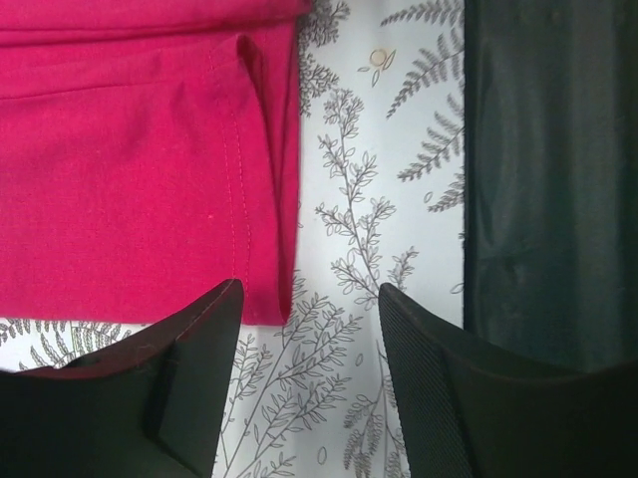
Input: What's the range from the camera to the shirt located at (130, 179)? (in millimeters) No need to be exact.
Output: Around 181 millimeters
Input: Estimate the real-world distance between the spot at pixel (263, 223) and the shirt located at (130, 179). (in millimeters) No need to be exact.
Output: Around 67 millimeters
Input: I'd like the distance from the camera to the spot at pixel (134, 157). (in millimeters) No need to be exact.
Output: Around 180 millimeters
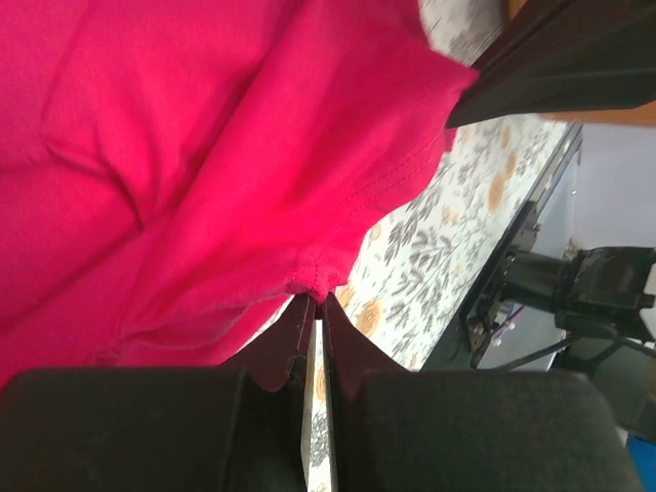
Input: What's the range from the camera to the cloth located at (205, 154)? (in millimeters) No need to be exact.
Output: Around 151 millimeters
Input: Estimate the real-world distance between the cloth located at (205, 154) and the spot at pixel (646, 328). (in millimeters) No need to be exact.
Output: Around 405 millimeters
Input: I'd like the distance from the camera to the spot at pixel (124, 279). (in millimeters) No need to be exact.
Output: Around 132 millimeters
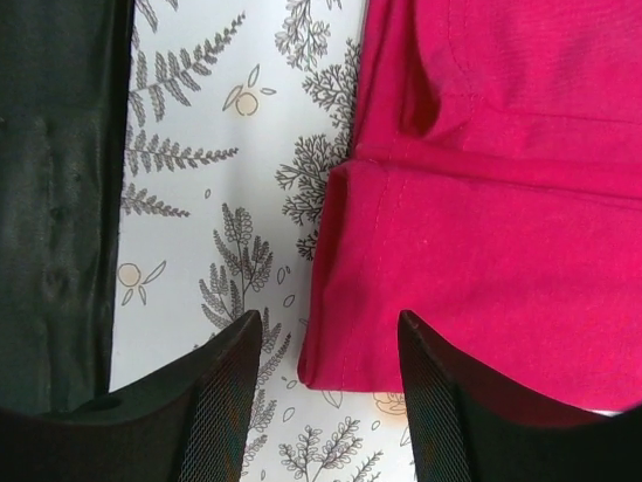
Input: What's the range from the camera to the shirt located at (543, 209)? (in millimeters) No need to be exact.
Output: Around 174 millimeters
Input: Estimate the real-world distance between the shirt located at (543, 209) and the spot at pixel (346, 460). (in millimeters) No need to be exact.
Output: Around 129 millimeters
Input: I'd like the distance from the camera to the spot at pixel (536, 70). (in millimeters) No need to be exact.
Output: Around 162 millimeters
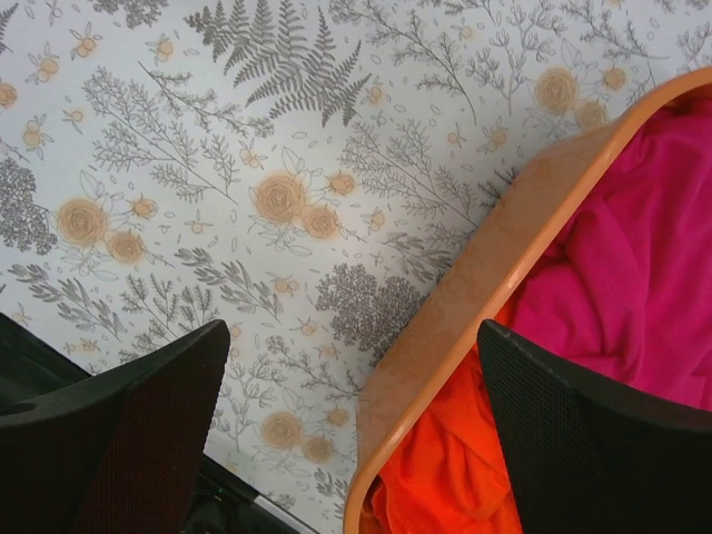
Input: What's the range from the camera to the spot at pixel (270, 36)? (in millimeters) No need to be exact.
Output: Around 363 millimeters
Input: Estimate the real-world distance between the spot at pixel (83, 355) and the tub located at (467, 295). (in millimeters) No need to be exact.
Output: Around 343 millimeters
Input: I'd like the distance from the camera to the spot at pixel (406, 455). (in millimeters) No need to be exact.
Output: Around 312 millimeters
